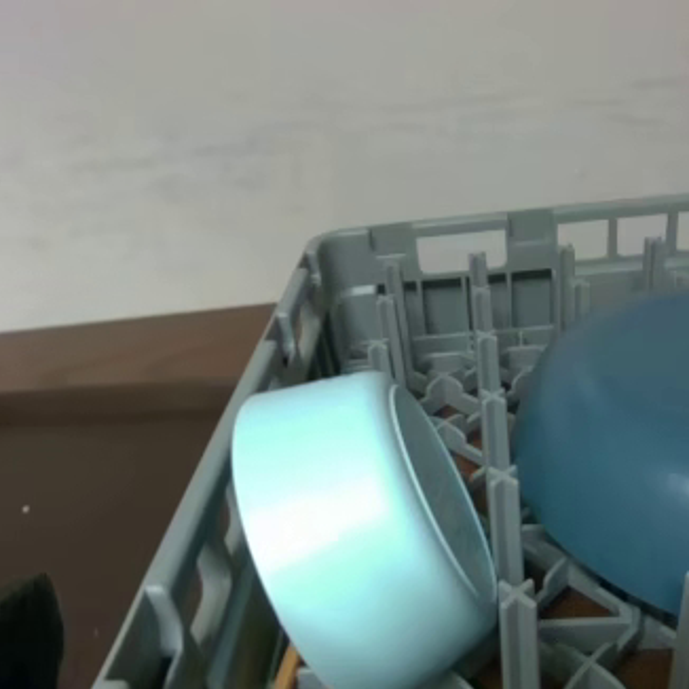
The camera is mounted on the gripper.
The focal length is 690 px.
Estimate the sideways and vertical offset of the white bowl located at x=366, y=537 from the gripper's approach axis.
0.4in to the left; 1.9in down

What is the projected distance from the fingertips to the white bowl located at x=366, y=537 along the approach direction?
approx. 3.3in

